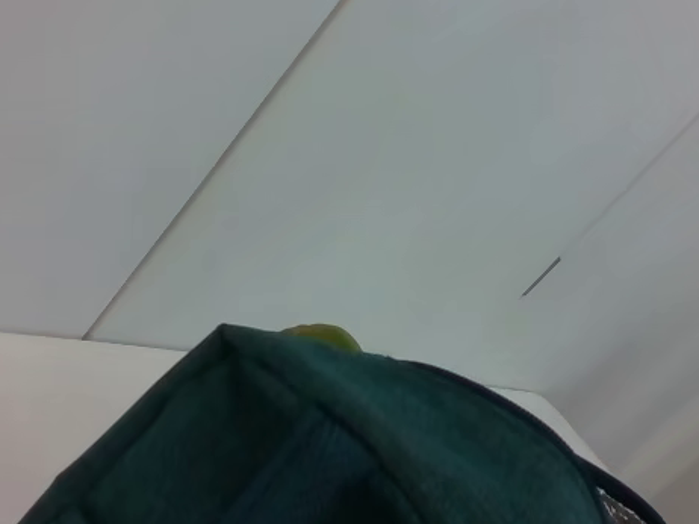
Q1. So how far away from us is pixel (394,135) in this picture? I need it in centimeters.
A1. Around 50.8 centimeters.

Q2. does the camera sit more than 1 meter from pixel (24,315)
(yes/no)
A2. no

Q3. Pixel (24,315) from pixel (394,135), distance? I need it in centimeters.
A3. I'd say 21.5 centimeters.

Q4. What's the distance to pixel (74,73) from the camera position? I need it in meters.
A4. Its depth is about 0.367 meters.

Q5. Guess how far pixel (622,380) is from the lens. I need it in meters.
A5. Close to 1.070 meters.

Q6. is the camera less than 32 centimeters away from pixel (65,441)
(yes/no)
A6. no

